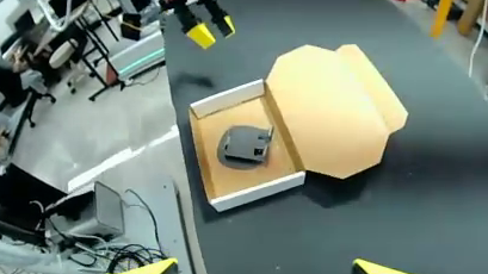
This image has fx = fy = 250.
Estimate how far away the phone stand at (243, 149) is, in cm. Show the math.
Real size ~ 7.1 cm
Edges: (241, 168), (246, 127)
Apparent size = sqrt((246 - 241)**2 + (168 - 127)**2) = 41 px
Distance from the camera = focal length * real size / apparent size = 250 * 7.1 / 41 = 43.3 cm
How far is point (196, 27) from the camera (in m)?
0.305
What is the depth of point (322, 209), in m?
0.369
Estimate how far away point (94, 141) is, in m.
1.512
